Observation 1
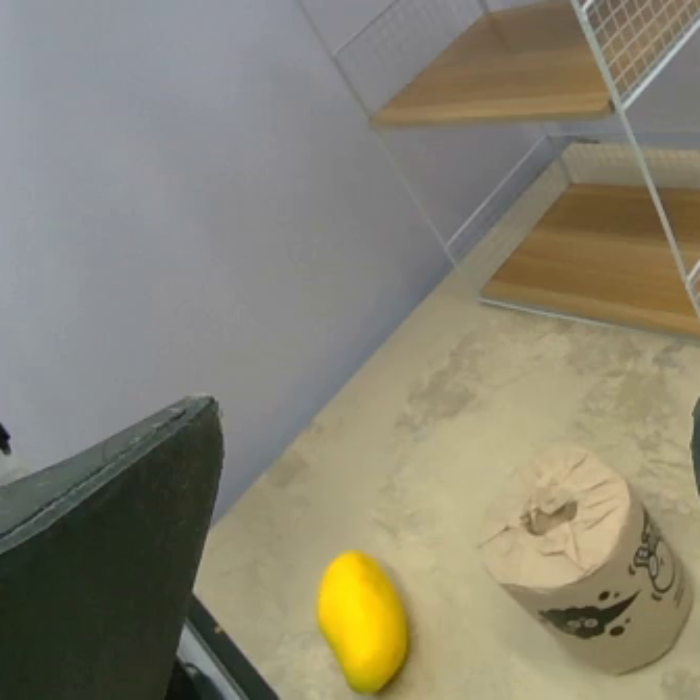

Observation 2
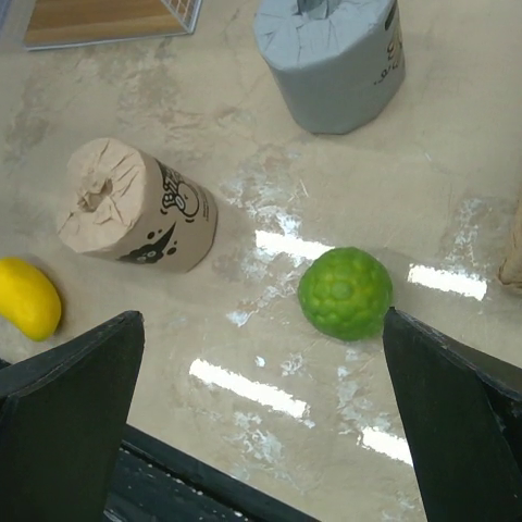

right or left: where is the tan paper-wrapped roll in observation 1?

Right

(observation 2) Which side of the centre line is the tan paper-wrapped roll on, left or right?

Left

